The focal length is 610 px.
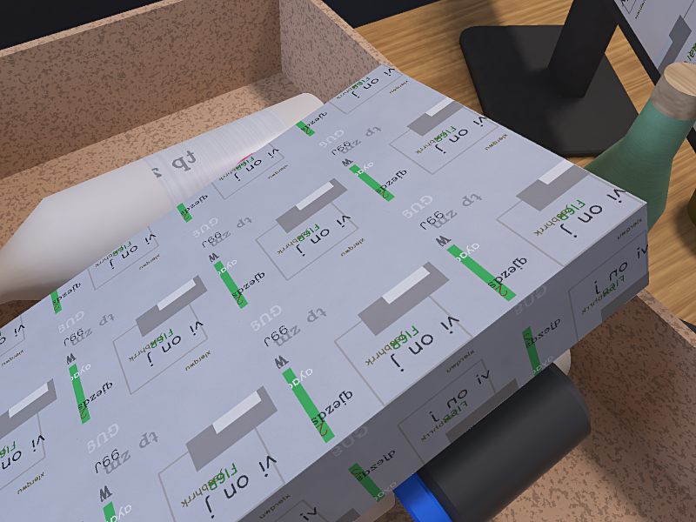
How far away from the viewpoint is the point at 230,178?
0.39 metres

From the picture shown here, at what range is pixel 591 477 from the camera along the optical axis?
0.44 m

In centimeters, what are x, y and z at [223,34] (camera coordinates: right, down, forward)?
(-12.3, -22.3, 60.1)

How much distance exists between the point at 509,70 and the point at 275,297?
50.6 centimetres

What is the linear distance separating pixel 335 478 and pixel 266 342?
71 millimetres

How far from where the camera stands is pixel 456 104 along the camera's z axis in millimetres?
353

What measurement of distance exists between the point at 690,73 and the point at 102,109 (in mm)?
489

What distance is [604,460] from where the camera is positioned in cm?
44.6

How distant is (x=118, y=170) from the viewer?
47.2 cm

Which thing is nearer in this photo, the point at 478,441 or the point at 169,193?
the point at 478,441

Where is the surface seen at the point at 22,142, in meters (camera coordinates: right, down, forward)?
(-0.296, -0.108, 0.555)

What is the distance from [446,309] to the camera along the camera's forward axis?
0.861 ft

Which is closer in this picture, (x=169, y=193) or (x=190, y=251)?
(x=190, y=251)

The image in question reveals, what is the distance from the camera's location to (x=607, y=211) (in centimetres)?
26.4

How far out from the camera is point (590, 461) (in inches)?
17.52

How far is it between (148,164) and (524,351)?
32.8cm

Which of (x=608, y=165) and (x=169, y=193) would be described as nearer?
(x=608, y=165)
